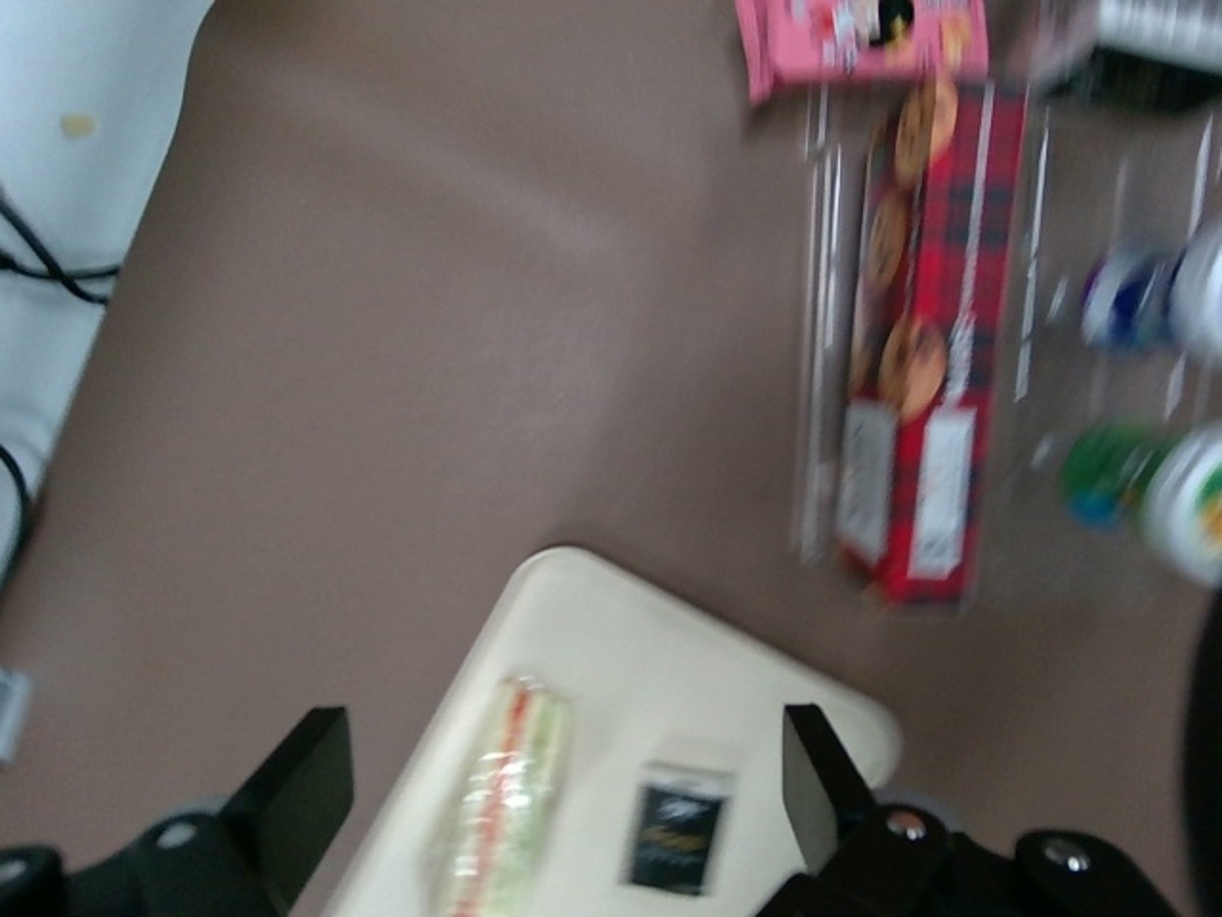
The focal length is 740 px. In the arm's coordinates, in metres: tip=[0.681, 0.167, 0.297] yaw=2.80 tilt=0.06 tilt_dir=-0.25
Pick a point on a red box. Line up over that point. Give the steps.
Red box: at (948, 153)
Where the gripper would land: (637, 481)
Error right in the image ≈ 0.139 m
Error up in the image ≈ 0.158 m
Image right, in the arm's axes = (cos(yaw), sin(yaw)) = (cos(2.80), sin(2.80)) = (-0.942, 0.335)
Image up, in the arm's axes = (-sin(yaw), cos(yaw)) = (-0.335, -0.942)
Move = error right × image right + error up × image up = 0.139 × (-0.942, 0.335) + 0.158 × (-0.335, -0.942) = (-0.184, -0.102) m
Target = tip + move = (0.681, 0.167) + (-0.184, -0.102) = (0.497, 0.065) m
Length of the move = √((-0.184)² + (-0.102)²) = 0.210 m
Already lined up (within 0.02 m)? 0.210 ≥ 0.02, so no
